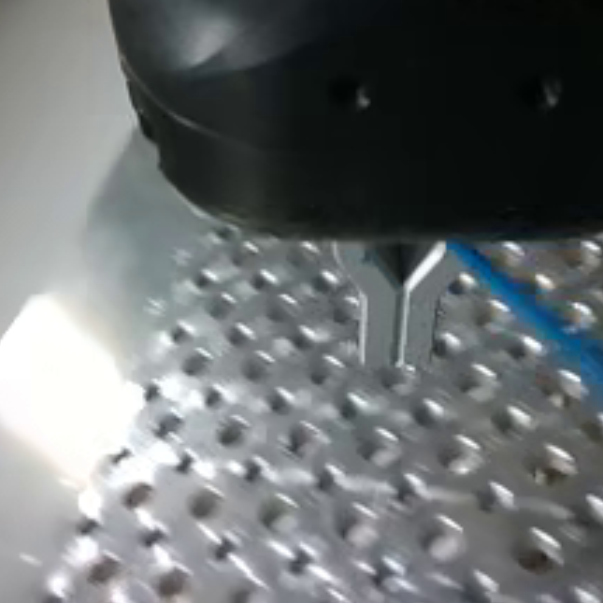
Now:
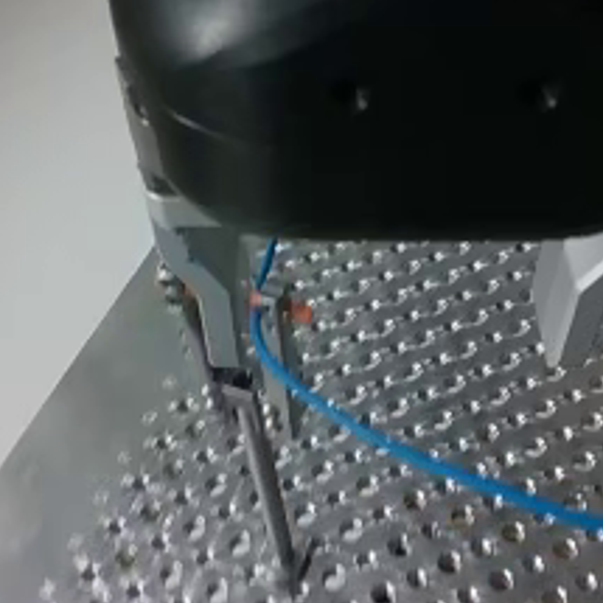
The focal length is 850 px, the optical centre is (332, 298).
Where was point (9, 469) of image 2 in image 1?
[91, 219]
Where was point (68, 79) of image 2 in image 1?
out of view
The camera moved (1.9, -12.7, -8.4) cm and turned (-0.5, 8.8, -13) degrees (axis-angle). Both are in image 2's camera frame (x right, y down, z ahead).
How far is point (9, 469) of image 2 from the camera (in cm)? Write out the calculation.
Same point in image 1: (91, 219)
Lens distortion: small
Corrected for the turn = (91, 219) rotated by (0.5, -8.8, 13) degrees = (-30, 136)
Parallax in y = 136 - 469 = -333 px
Pixels from centre = 136 - 298 = -162 px
Depth = (focal length × move down - pixels from centre × move ahead) / parallax = (850 × (-12.7) - (-162) × (-8.4)) / (-333) = (-10795 - 1360.8) / (-333) = -12155.8 / (-333) = 36.5 cm
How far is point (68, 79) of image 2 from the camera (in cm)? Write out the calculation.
Same point in image 1: out of view, so can't triangulate
Depth by eye ≈ 57.1 cm
